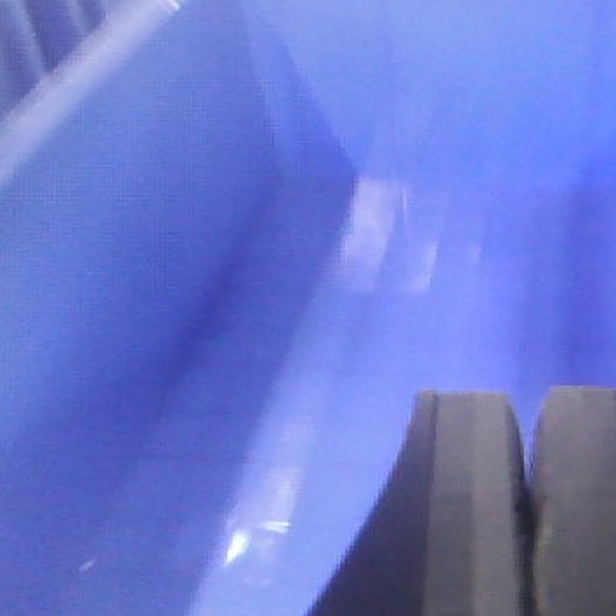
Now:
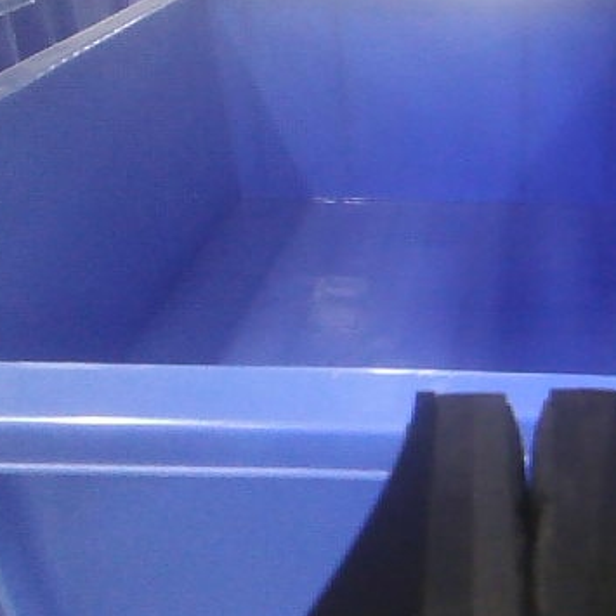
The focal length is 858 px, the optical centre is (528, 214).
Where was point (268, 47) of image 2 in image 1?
[306, 20]
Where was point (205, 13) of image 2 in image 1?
out of view
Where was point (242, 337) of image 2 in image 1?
[288, 380]
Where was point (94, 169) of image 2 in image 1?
[115, 220]
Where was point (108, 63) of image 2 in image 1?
[122, 92]
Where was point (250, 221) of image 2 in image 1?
[295, 211]
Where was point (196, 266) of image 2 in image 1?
[239, 276]
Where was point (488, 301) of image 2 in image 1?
[554, 333]
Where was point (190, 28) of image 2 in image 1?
[216, 10]
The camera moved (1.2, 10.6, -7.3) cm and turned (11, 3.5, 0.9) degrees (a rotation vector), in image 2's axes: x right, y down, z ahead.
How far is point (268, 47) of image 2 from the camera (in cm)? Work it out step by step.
Match in image 1: (306, 20)
Lens distortion: small
Corrected for the turn = (306, 20) rotated by (-11, -3.5, -0.9) degrees = (253, 190)
Disparity in y = 190 − 47 = 143 px
Pixels from centre = 190 − 214 = -24 px
Depth = (focal length × move down − pixels from centre × move ahead) / disparity = (858 × 10.6 − (-24) × (-7.3)) / 143 = (9094.8 − 175.2) / 143 = 8919.6 / 143 = 62.4 cm
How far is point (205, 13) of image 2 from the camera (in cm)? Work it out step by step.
Match in image 1: out of view, so can't triangulate
Depth ≈ 60.5 cm
